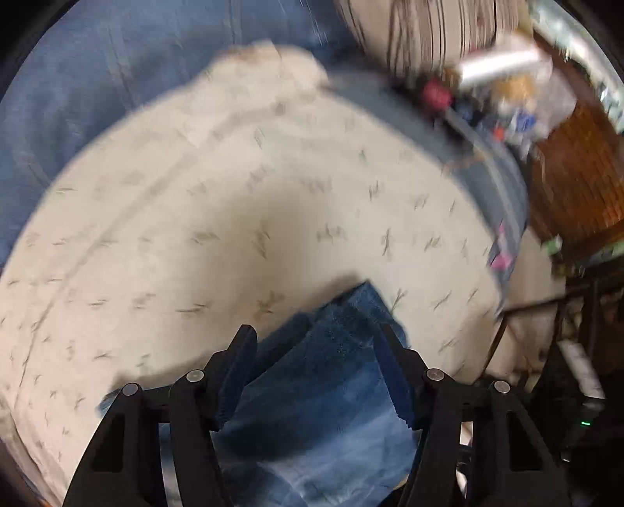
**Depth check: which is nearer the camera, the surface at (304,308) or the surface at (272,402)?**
The surface at (272,402)

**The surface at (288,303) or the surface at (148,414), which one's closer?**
The surface at (148,414)

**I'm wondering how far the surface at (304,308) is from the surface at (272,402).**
Approximately 69mm

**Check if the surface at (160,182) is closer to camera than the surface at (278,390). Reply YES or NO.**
NO

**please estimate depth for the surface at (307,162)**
Approximately 193mm

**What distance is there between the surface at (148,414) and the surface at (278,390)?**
Approximately 80mm

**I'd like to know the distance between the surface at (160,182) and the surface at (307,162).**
Approximately 128mm

